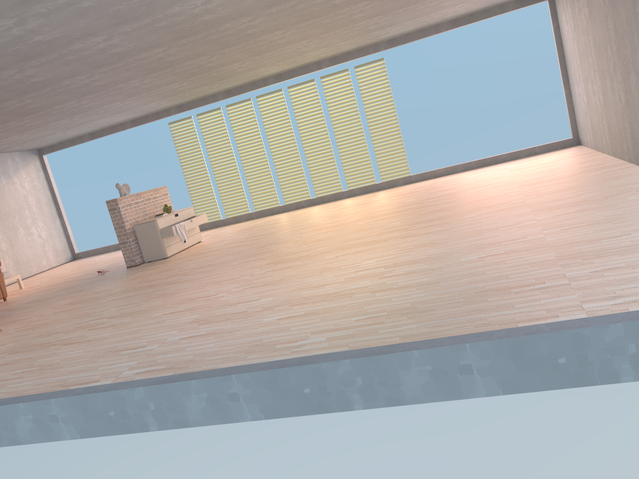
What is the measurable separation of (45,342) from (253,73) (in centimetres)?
584

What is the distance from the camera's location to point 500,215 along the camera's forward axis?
16.9 feet

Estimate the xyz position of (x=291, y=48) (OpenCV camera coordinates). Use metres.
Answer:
(-0.40, -2.72, 7.87)

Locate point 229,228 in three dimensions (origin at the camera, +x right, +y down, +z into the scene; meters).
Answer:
(-1.67, -0.20, 10.28)

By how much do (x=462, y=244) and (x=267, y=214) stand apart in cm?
668

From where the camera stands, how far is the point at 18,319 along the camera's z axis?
20.9ft

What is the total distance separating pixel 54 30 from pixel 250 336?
9.98ft

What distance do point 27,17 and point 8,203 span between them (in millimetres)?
7850

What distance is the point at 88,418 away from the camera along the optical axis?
2804 mm

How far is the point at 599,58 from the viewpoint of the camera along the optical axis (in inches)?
256

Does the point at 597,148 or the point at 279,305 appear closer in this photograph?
the point at 279,305

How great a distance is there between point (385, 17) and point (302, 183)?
3737mm

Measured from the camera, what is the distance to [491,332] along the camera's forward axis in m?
2.24

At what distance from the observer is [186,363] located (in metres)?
3.27

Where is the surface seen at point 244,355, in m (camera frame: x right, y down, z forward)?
(-0.42, 0.66, 3.15)

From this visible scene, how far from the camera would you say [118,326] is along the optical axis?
4697 millimetres

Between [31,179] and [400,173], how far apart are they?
7566mm

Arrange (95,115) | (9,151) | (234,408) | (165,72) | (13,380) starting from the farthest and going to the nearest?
(9,151), (95,115), (165,72), (13,380), (234,408)

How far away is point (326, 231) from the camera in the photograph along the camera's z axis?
6.93 meters

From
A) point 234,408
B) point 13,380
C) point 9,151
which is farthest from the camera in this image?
point 9,151

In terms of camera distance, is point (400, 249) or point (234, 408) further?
point (400, 249)

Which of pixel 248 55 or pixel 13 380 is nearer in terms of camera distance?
pixel 13 380

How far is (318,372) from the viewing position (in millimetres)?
2398
